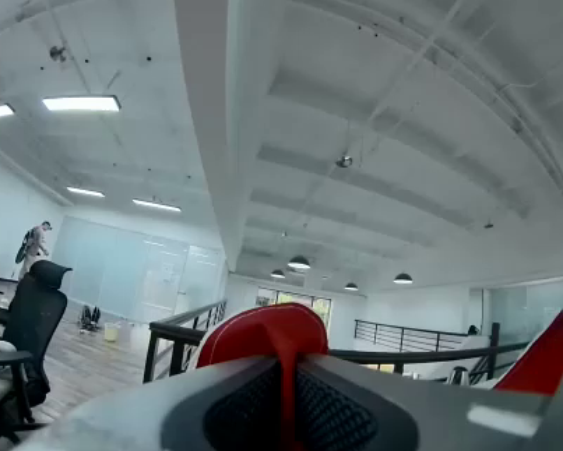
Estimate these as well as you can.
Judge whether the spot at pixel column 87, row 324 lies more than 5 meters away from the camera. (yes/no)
no
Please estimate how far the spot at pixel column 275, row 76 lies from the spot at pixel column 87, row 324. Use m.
around 4.963 meters
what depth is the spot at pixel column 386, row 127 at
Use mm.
around 2582 millimeters
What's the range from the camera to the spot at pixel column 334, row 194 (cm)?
around 444.7 centimeters
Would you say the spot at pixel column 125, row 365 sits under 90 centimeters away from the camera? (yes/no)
no
